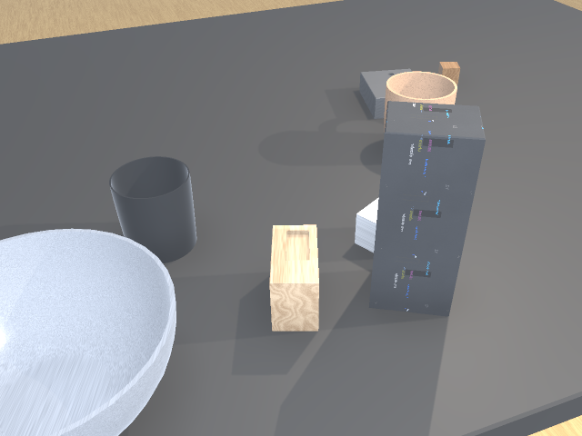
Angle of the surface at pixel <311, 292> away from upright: 0 deg
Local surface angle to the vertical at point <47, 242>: 6 deg
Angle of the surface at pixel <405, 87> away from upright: 1 deg
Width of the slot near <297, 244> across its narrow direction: 1.7 cm
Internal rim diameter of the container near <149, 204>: 6.3 cm
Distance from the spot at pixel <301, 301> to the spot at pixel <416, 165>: 12.6 cm
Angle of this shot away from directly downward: 53 deg
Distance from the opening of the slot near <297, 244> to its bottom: 0.4 cm
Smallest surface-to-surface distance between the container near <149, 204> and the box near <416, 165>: 15.6 cm
